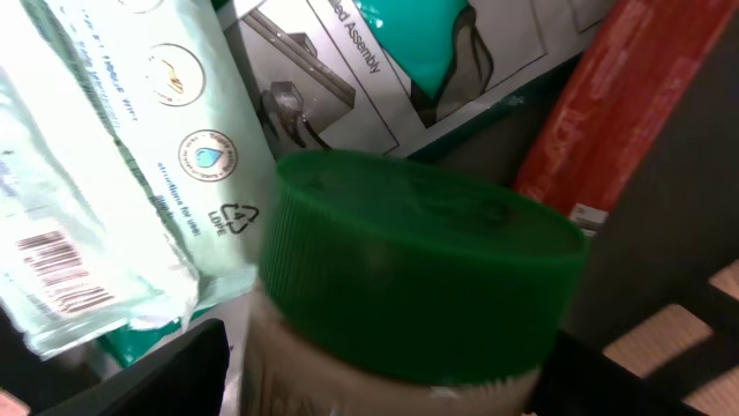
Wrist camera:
The horizontal and vertical correction to target the red packet at (611, 104) is 63 mm to the right and 54 mm up.
Aligning the TCP with the barcode at (65, 273) requires a shift to the left.
Seen from the wrist camera, the green lid at (422, 272) is offset from the fingertips by 9 mm to the right.
